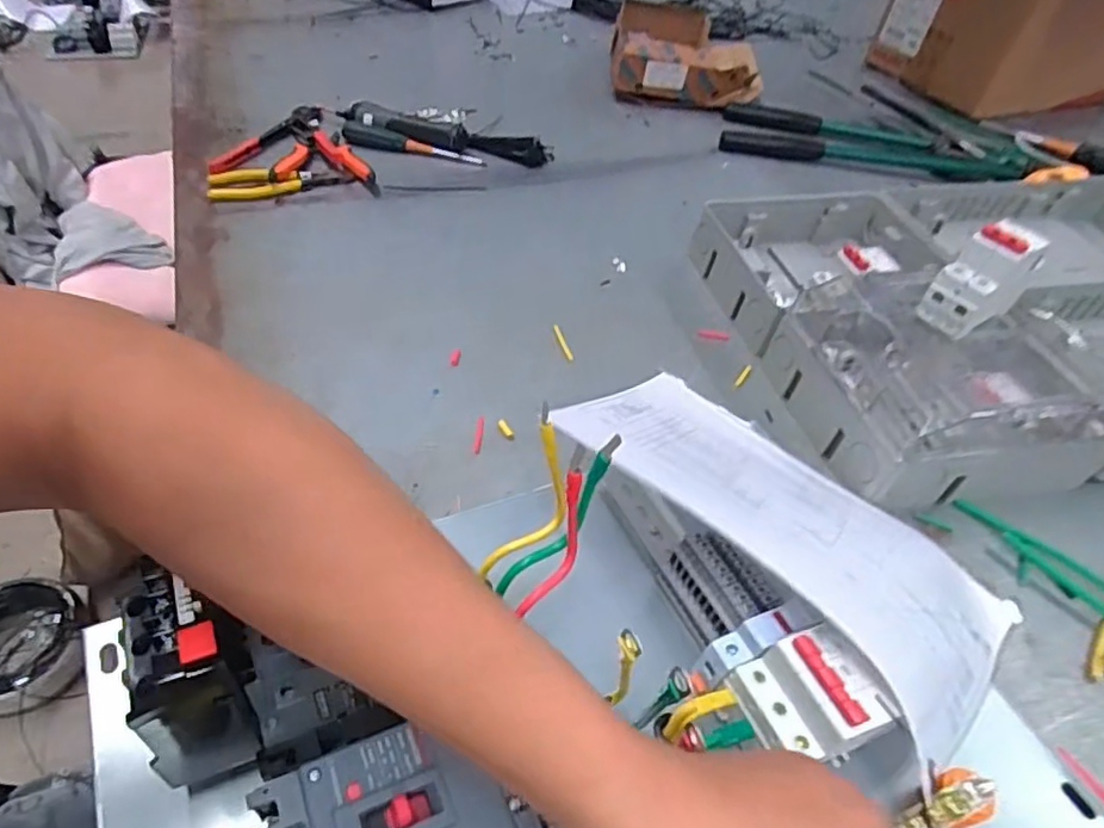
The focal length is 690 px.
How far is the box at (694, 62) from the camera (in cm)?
103.6
